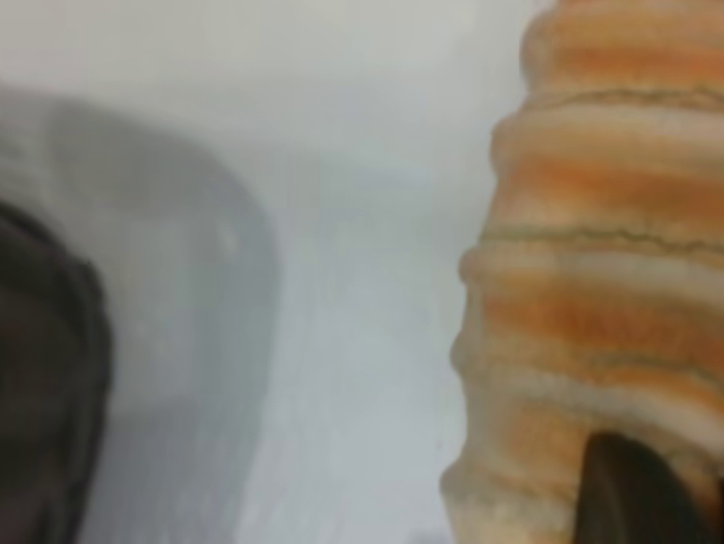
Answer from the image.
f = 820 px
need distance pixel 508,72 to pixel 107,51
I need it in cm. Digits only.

9.9

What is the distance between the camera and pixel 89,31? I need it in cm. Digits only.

20.6

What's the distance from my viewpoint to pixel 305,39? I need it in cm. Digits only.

19.2

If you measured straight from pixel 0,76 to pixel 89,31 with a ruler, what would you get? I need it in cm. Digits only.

2.8

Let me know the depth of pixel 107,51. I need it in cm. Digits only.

20.5

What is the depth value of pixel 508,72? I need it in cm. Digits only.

18.1

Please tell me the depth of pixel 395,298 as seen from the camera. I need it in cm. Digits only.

18.6

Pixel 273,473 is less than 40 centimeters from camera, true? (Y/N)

Y

